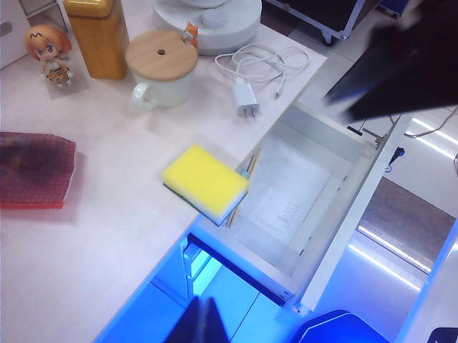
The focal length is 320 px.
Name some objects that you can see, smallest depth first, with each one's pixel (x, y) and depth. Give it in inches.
- red mesh pouch: [36, 170]; 16.7 in
- yellow sponge: [214, 189]; 17.1 in
- orange-haired anime figurine: [46, 43]; 18.2 in
- yellow tin canister: [99, 26]; 18.4 in
- wooden lid: [160, 55]; 18.8 in
- white mug: [148, 94]; 18.9 in
- small fox figurine: [189, 34]; 19.6 in
- white drawer: [14, 22]; 20.2 in
- white charger: [246, 103]; 20.6 in
- white round device: [227, 27]; 22.7 in
- white cable: [245, 56]; 24.2 in
- wooden chopstick: [252, 163]; 27.2 in
- white drawer: [313, 180]; 27.2 in

